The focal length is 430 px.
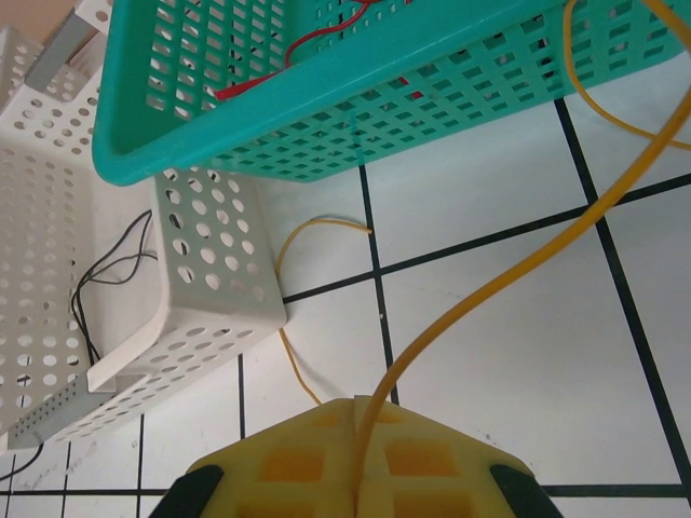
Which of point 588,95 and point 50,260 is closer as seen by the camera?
point 588,95

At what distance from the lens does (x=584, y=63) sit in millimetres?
149

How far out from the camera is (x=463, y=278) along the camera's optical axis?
190mm

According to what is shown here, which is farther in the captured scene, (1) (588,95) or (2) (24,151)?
(2) (24,151)

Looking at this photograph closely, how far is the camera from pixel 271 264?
0.250 m

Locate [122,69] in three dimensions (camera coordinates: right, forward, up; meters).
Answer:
(-0.103, 0.196, 0.090)

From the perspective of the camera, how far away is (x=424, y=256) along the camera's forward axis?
20.3cm

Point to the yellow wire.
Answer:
(507, 278)

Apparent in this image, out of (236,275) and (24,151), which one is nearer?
(236,275)

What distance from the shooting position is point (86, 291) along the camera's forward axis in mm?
366

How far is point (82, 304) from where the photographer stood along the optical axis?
1.185 ft

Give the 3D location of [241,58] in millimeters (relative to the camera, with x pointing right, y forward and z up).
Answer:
(-61, 249, 120)

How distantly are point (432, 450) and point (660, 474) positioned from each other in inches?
4.66

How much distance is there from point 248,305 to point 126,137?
3.75 inches

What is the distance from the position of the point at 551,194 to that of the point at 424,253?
0.196 feet

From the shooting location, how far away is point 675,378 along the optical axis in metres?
0.141

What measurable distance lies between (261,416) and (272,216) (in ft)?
0.390

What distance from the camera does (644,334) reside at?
149 millimetres

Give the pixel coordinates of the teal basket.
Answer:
(324,119)
